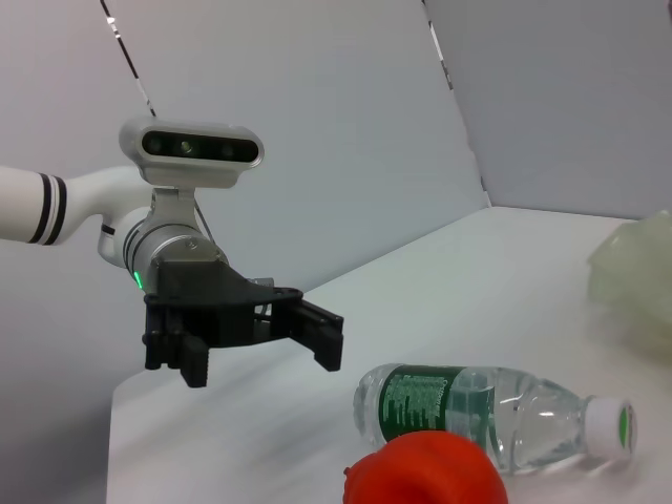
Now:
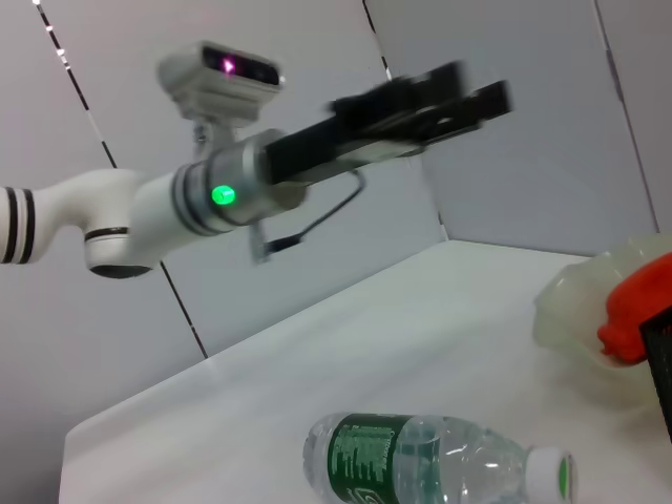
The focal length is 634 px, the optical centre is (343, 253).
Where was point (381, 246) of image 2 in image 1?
[425, 210]
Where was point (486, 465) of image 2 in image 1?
[542, 414]
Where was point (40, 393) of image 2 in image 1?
[91, 347]
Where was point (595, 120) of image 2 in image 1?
[656, 73]
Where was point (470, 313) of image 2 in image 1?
[519, 274]
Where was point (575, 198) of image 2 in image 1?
[632, 158]
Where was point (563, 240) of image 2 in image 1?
[616, 202]
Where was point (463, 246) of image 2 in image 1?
[509, 210]
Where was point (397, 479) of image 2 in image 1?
[450, 426]
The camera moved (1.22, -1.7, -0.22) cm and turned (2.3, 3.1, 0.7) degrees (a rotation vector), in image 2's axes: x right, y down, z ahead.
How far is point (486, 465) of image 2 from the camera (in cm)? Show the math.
In image 1: (542, 414)
Lens distortion: small
With the camera's turn undone = (542, 414) rotated by (-2.3, -3.1, -0.7) degrees = (509, 436)
Disparity in y = 436 - 465 = -29 px
Pixels from centre = 436 - 253 = 183 px
Depth = (focal length * move down - pixels from centre * move ahead) / disparity = (634 * (-1.7) - 183 * (-0.22)) / (-29) = (-1077.8 - (-40.26)) / (-29) = -1037.54 / (-29) = 35.8 cm
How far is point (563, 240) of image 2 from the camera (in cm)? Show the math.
In image 1: (616, 202)
Lens distortion: small
With the camera's turn undone = (616, 202) rotated by (-2.3, -3.1, -0.7) degrees = (575, 225)
Disparity in y = 225 - 240 = -15 px
Pixels from centre = 225 - 253 = -28 px
Depth = (focal length * move down - pixels from centre * move ahead) / disparity = (634 * (-1.7) - (-28) * (-0.22)) / (-15) = (-1077.8 - 6.16) / (-15) = -1083.96 / (-15) = 72.3 cm
